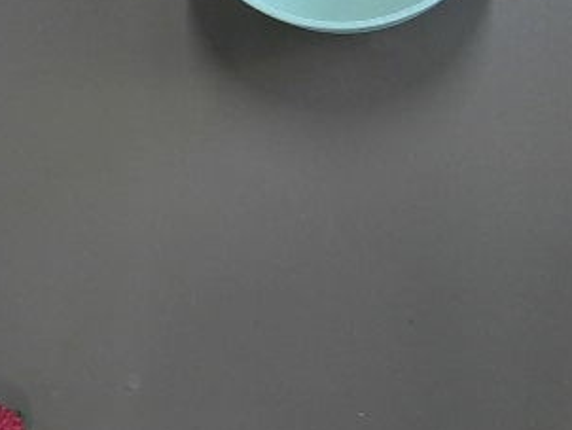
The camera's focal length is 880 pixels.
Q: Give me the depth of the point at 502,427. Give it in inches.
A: I'd say 14.4 inches.
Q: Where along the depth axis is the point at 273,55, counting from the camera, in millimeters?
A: The depth is 390 millimeters.
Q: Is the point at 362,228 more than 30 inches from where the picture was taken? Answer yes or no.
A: no
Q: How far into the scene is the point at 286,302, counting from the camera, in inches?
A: Around 15.1 inches.
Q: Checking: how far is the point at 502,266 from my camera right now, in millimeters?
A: It's about 369 millimeters away.
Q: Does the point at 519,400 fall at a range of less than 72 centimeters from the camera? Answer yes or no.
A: yes
